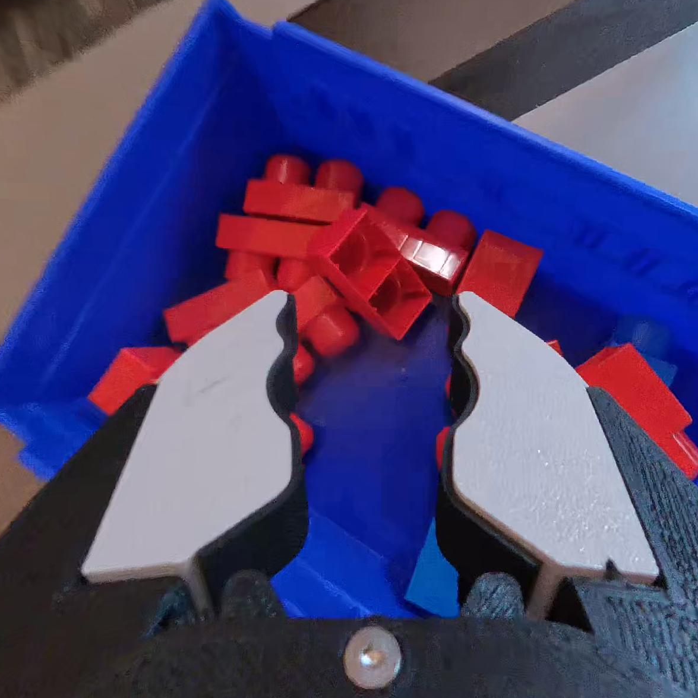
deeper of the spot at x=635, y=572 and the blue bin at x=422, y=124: The blue bin at x=422, y=124.
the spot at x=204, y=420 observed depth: 0.087 m.
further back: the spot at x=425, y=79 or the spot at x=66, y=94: The spot at x=66, y=94.
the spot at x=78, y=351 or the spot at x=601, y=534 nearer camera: The spot at x=601, y=534.
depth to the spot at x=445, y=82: 0.281 m.
